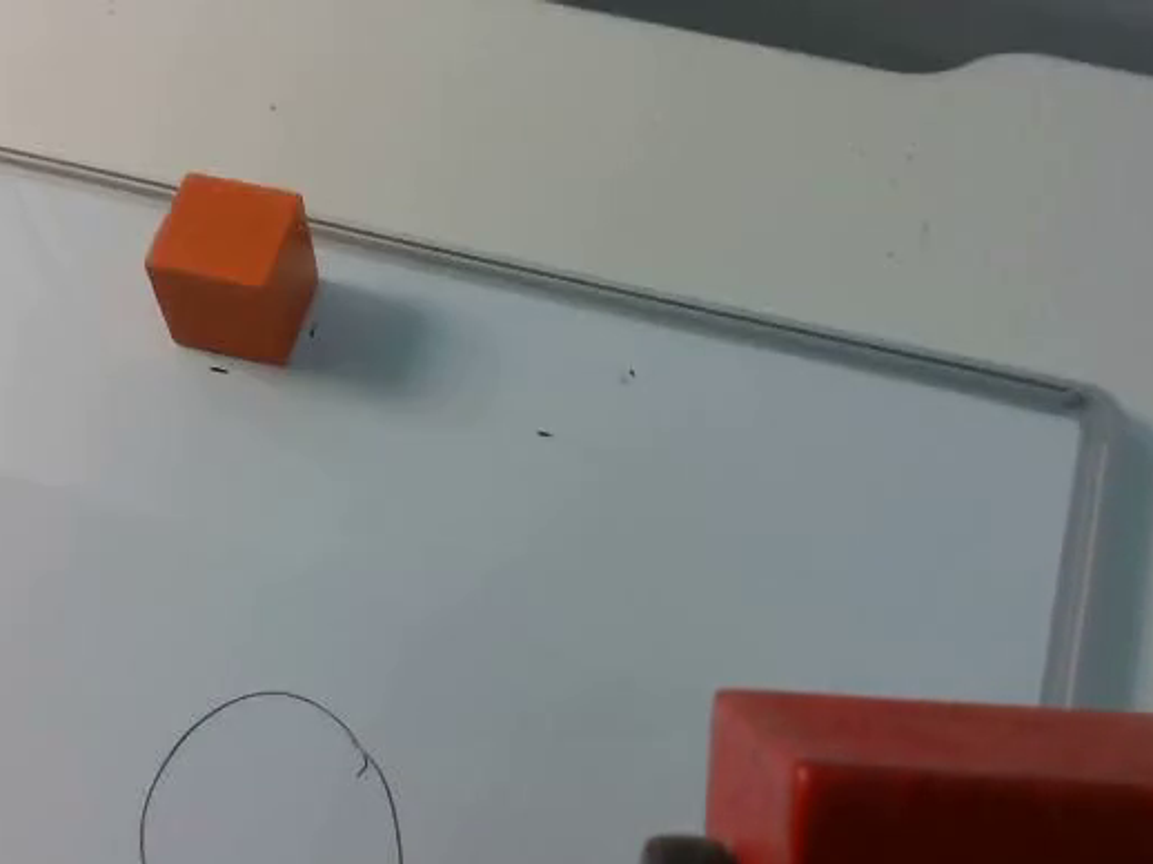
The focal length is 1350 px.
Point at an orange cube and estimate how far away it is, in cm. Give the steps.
Location: (232, 268)
Opposite edges: (216, 350), (249, 185)
Apparent size = √((249 − 216)² + (350 − 185)²) = 168 px
Actual size ≈ 6.8 cm
Depth = focal length × actual size / apparent size = 1350 × 6.8 / 168 = 54.6 cm
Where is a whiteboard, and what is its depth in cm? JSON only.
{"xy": [524, 511], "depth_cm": 52.6}
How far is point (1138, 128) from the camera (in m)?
0.607
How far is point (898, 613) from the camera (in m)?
0.500
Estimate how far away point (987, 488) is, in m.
0.522
